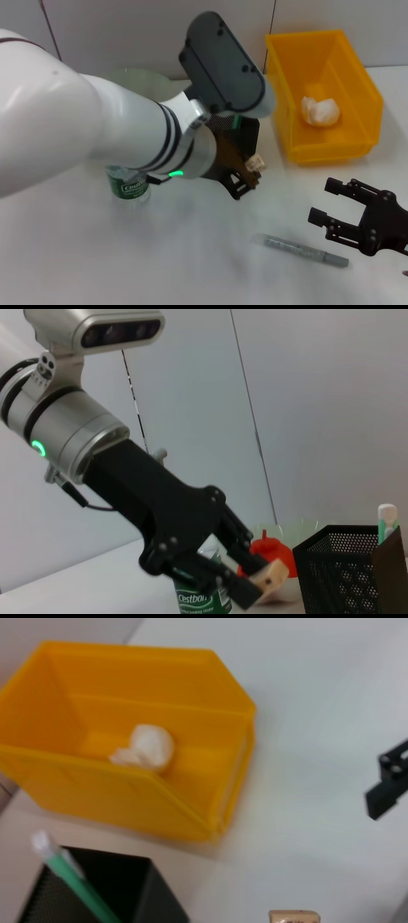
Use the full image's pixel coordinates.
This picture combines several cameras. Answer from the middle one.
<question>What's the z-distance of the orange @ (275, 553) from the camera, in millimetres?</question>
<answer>491 millimetres</answer>
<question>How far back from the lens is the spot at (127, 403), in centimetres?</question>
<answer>98.3 centimetres</answer>
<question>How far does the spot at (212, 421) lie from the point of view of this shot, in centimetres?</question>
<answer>77.7 centimetres</answer>
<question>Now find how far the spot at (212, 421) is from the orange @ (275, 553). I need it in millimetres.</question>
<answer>356 millimetres</answer>
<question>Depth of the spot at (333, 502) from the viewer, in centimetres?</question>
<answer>59.9 centimetres</answer>
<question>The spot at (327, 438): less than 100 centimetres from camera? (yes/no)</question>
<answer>yes</answer>
